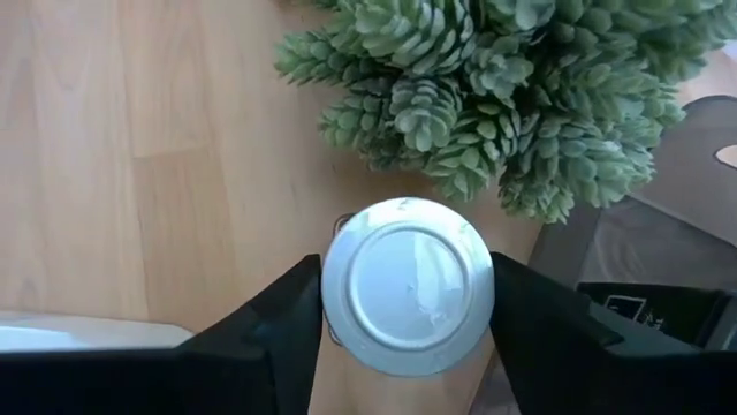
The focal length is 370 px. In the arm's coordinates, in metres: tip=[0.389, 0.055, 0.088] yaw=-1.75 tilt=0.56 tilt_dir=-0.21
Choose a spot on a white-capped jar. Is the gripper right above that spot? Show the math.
White-capped jar: pixel (409, 284)
Going straight down, the gripper lands at: (403, 271)
Error right in the image ≈ 0.000 m
Error up in the image ≈ -0.004 m
Image right, in the arm's axes = (cos(yaw), sin(yaw)) = (cos(-1.75), sin(-1.75)) = (-0.178, -0.984)
Image up, in the arm's axes = (-sin(yaw), cos(yaw)) = (0.984, -0.178)
Move = error right · image right + error up · image up = 0.000 · (-0.178, -0.984) + (-0.004) · (0.984, -0.178) = (-0.004, 0.001) m
Goal = tip + move = (0.389, 0.055) + (-0.004, 0.001) = (0.385, 0.056) m
Length of the move = √((-0.004)² + 0.001²) = 0.004 m
Lined up (within 0.02 m)? 0.004 < 0.02, so yes
